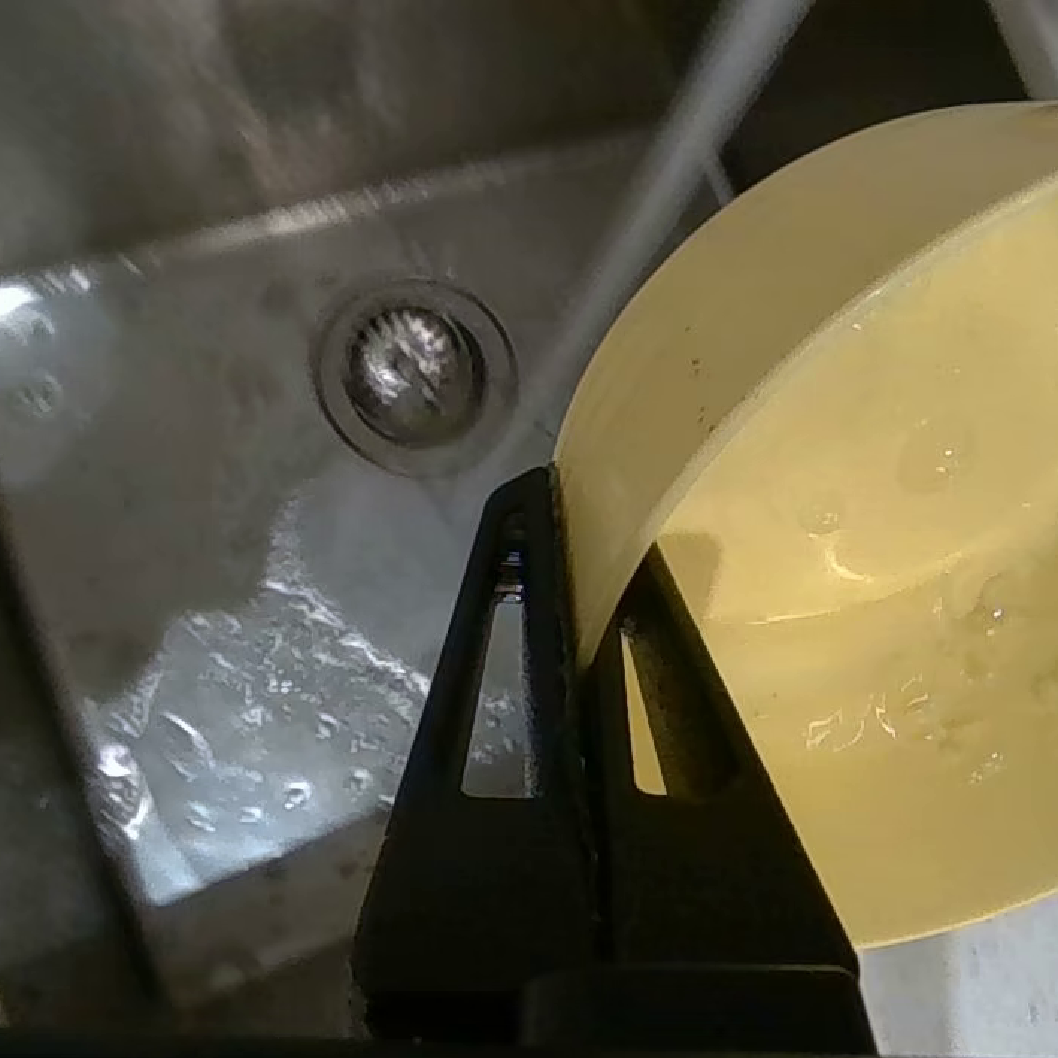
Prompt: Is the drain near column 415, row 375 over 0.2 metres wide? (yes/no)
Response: no

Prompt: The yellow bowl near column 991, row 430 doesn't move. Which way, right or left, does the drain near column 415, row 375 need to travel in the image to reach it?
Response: right

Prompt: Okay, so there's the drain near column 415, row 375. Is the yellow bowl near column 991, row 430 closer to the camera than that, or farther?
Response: closer

